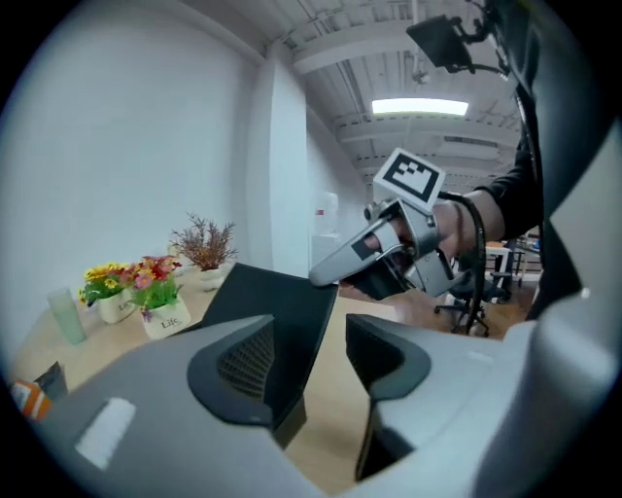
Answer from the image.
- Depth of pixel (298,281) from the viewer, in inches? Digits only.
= 5.7
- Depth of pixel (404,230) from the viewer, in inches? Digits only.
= 5.2
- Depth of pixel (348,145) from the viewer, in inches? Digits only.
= 120.5
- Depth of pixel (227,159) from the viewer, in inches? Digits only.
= 33.5
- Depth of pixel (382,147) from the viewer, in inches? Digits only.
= 115.9
